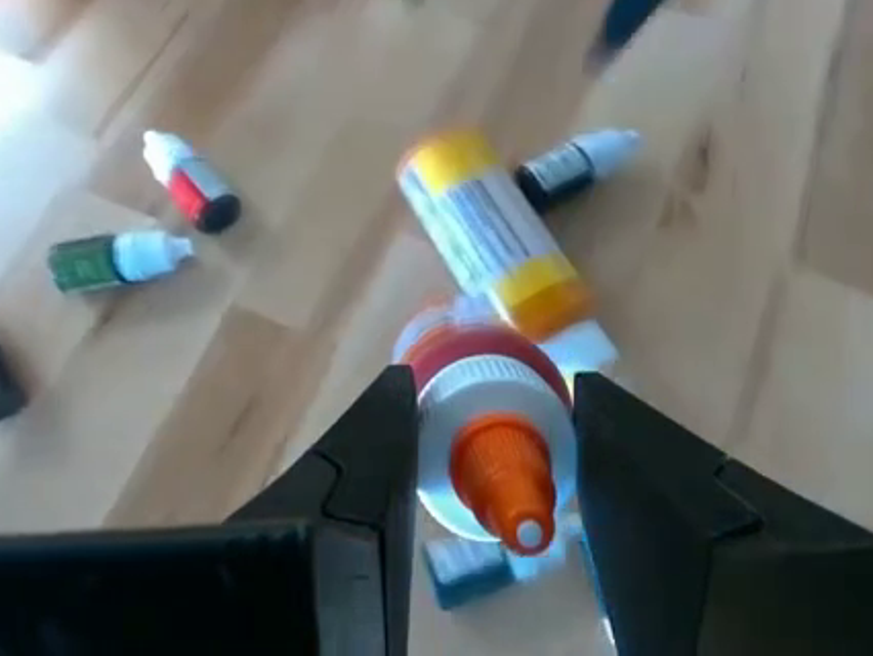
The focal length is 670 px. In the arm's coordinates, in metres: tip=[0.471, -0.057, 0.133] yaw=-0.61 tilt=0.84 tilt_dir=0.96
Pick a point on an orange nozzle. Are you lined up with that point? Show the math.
Orange nozzle: pixel (503, 482)
Spot straight below the gripper: (516, 408)
Error right in the picture ≈ -0.004 m
Error up in the picture ≈ -0.016 m
Picture right, in the arm's axes = (cos(yaw), sin(yaw)) = (cos(-0.61), sin(-0.61)) = (0.820, -0.573)
Picture up, in the arm's axes = (-sin(yaw), cos(yaw)) = (0.573, 0.820)
Move = error right × picture right + error up × picture up = -0.004 × (0.820, -0.573) + (-0.016) × (0.573, 0.820) = (-0.012, -0.011) m
New position = tip + move = (0.471, -0.057) + (-0.012, -0.011) = (0.459, -0.068) m
Length of the move = √((-0.012)² + (-0.011)²) = 0.016 m
Lined up (within 0.02 m)? 0.016 < 0.02, so yes
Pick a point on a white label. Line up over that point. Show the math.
White label: pixel (480, 222)
Spot straight below the gripper: (516, 408)
Error right in the picture ≈ -0.002 m
Error up in the picture ≈ 0.087 m
Picture right, in the arm's axes = (cos(yaw), sin(yaw)) = (cos(-0.61), sin(-0.61)) = (0.820, -0.573)
Picture up, in the arm's axes = (-sin(yaw), cos(yaw)) = (0.573, 0.820)
Move = error right × picture right + error up × picture up = -0.002 × (0.820, -0.573) + 0.087 × (0.573, 0.820) = (0.048, 0.072) m
New position = tip + move = (0.471, -0.057) + (0.048, 0.072) = (0.519, 0.015) m
Length of the move = √(0.048² + 0.072²) = 0.087 m
Lined up to begin with (within 0.02 m)? 0.087 ≥ 0.02, so no
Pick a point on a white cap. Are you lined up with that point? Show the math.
White cap: pixel (152, 253)
Spot straight below the gripper: (516, 408)
Error right in the picture ≈ -0.117 m
Error up in the picture ≈ 0.088 m
Picture right, in the arm's axes = (cos(yaw), sin(yaw)) = (cos(-0.61), sin(-0.61)) = (0.820, -0.573)
Picture up, in the arm's axes = (-sin(yaw), cos(yaw)) = (0.573, 0.820)
Move = error right × picture right + error up × picture up = -0.117 × (0.820, -0.573) + 0.088 × (0.573, 0.820) = (-0.046, 0.139) m
New position = tip + move = (0.471, -0.057) + (-0.046, 0.139) = (0.425, 0.082) m
Length of the move = √((-0.046)² + 0.139²) = 0.146 m
Lined up (within 0.02 m)? 0.146 ≥ 0.02, so no
